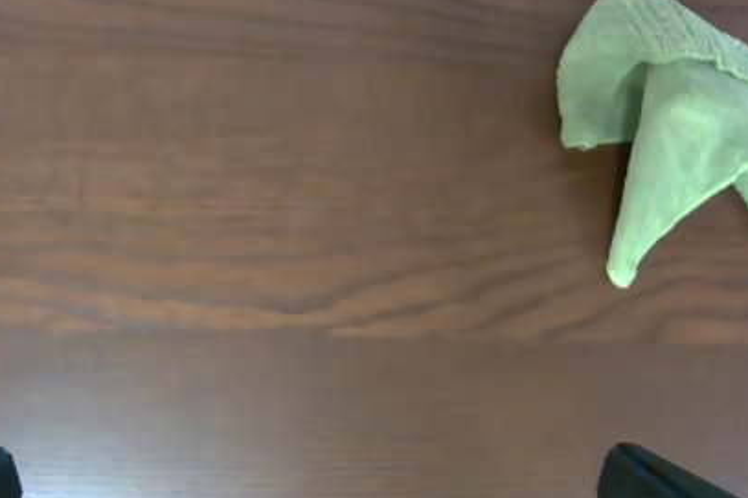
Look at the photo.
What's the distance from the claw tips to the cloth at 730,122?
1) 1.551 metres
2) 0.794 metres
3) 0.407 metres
3)
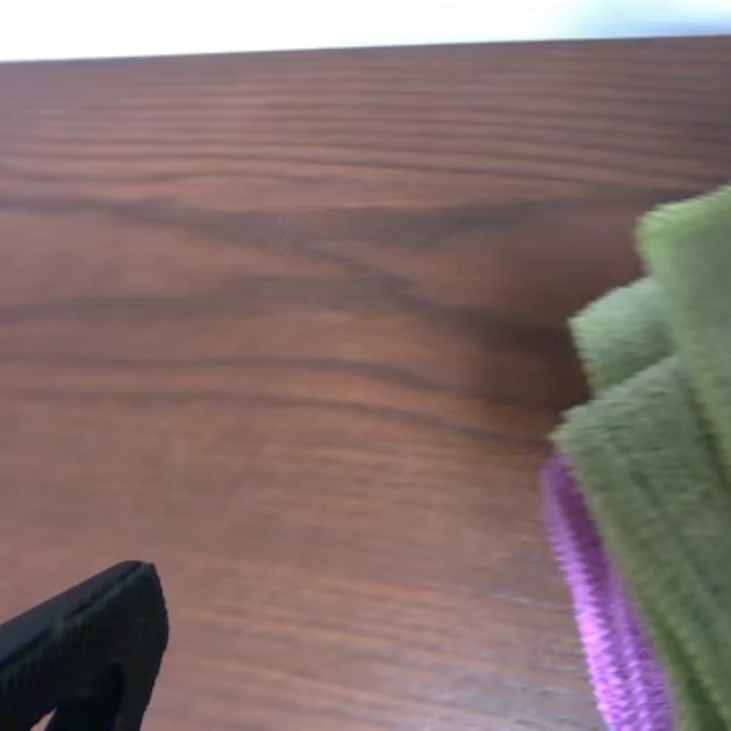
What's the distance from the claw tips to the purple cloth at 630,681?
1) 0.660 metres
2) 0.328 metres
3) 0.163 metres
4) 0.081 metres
4)
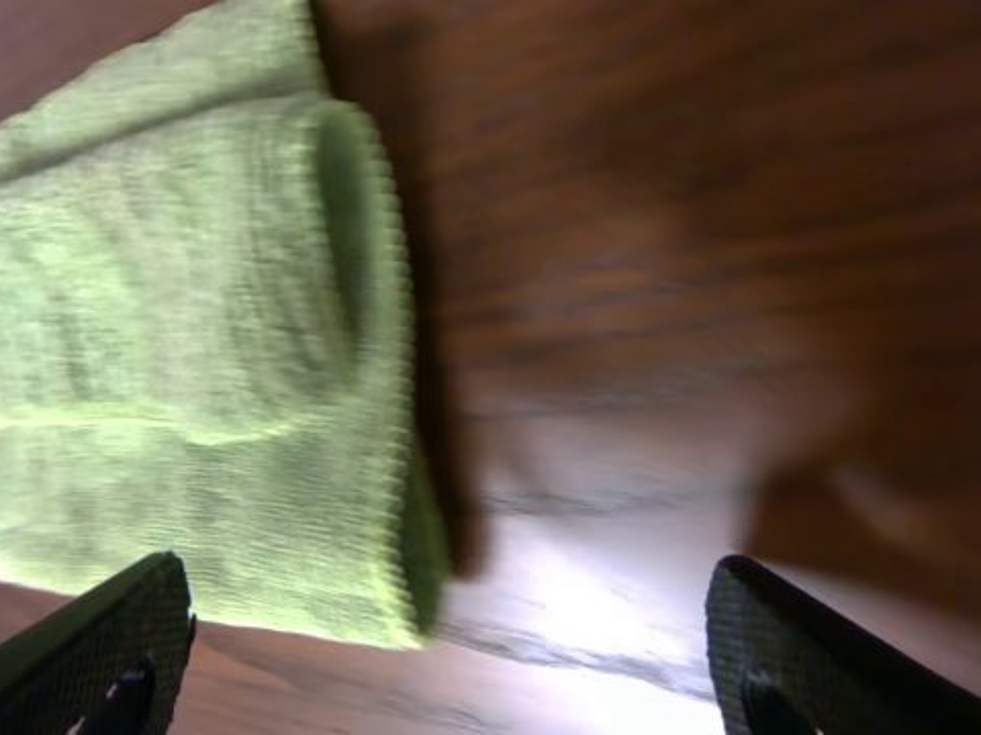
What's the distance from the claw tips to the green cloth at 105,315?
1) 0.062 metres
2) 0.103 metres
2)
